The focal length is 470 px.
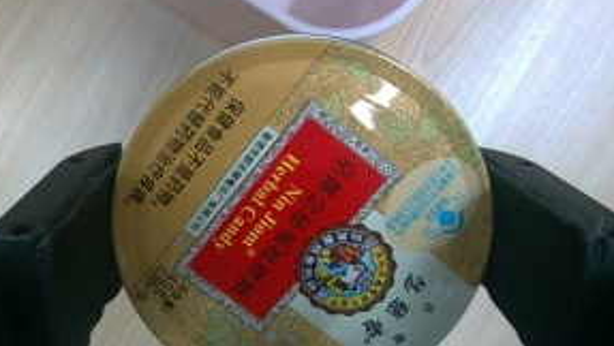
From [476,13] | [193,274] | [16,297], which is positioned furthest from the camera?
[476,13]

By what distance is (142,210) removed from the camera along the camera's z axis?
0.081m

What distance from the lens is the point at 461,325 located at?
258mm

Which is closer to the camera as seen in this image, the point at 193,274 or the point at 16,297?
the point at 16,297

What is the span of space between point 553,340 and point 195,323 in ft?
0.193

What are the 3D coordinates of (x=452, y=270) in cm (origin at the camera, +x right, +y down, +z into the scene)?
(2.6, 1.8, 8.8)

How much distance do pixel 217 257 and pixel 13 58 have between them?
0.231 m

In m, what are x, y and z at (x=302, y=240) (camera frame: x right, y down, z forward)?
(-0.001, 0.012, 0.083)

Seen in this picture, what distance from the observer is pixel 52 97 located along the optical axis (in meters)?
0.242

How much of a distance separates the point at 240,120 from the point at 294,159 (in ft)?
0.037

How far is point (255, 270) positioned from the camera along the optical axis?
0.083 metres

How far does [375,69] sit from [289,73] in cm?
1.4

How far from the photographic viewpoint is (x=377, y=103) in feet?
0.263

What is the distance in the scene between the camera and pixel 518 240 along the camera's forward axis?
0.279 ft

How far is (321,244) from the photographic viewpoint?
8.3 cm

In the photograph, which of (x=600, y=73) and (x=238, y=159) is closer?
(x=238, y=159)

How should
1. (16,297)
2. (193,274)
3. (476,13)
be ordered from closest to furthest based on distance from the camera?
(16,297) < (193,274) < (476,13)

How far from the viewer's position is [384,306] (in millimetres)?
87

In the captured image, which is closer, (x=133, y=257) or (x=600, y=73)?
(x=133, y=257)

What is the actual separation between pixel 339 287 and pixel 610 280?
0.040 metres

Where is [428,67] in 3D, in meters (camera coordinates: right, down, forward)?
(0.062, -0.055, 0.250)

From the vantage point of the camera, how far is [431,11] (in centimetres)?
24.8
